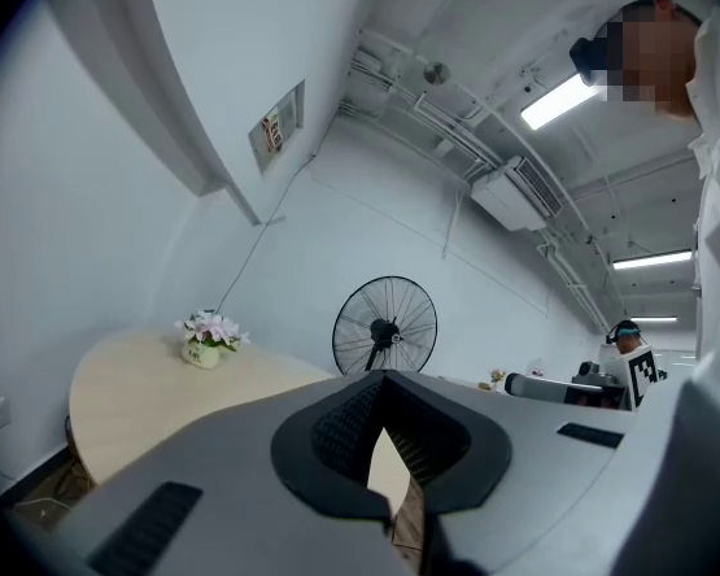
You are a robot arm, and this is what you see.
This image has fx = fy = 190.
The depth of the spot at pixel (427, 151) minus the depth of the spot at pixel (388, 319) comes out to 0.6 m.
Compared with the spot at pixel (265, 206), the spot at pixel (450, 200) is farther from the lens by 0.7 m.
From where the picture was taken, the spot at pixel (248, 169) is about 0.9 m away.
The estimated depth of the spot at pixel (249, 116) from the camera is 0.7 m.
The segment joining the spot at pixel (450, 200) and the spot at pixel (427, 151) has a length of 0.7 m.
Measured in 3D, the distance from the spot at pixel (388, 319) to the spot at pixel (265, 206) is 1.3 m.
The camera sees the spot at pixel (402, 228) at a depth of 2.0 m.
